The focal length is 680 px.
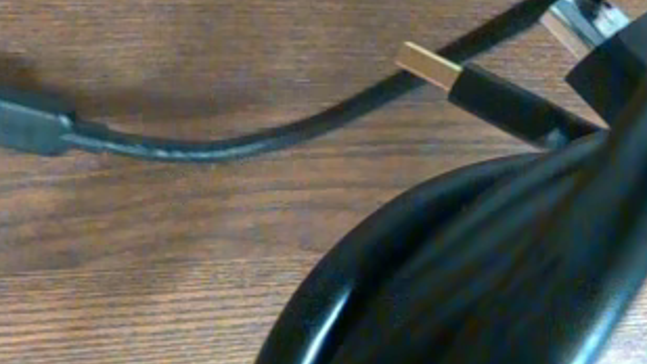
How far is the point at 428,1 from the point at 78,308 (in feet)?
0.456

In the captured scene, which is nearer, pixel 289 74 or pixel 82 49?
pixel 82 49

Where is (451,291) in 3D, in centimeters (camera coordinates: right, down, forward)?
(1.2, 1.0, 6.6)

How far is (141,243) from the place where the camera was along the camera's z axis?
18.4cm

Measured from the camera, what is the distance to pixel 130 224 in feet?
0.599

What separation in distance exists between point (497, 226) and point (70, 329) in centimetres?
14.2

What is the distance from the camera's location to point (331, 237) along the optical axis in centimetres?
20.6

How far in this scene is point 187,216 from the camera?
189mm

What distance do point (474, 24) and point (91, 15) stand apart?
120 mm

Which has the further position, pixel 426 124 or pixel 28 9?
pixel 426 124

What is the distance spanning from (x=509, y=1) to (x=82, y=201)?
15.0 cm

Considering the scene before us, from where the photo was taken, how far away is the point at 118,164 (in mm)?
181

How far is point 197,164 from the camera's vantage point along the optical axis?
18.9 cm

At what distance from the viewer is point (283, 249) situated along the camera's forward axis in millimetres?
200

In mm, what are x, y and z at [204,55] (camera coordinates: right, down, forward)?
(-34, -35, 189)

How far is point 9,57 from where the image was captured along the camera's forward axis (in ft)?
0.554

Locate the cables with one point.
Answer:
(551, 356)

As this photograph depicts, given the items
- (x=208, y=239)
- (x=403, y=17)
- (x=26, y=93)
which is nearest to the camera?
(x=26, y=93)
